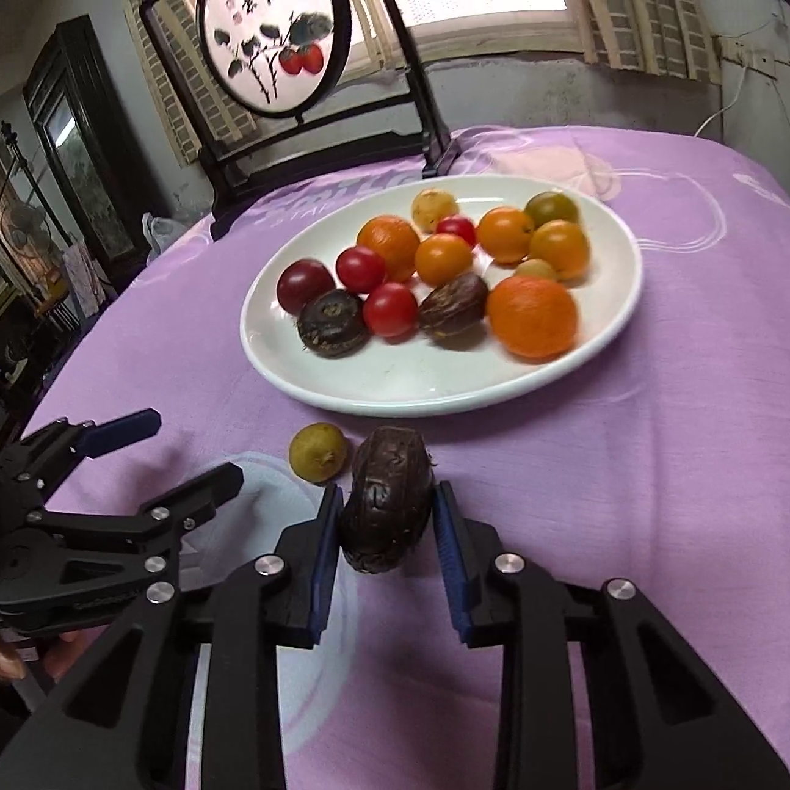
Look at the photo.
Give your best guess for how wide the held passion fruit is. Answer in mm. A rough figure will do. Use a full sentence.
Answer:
Edge to edge, the held passion fruit spans 24 millimeters.
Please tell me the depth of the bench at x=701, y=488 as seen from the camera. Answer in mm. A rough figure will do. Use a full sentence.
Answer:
The bench appears at a camera distance of 108 millimeters.
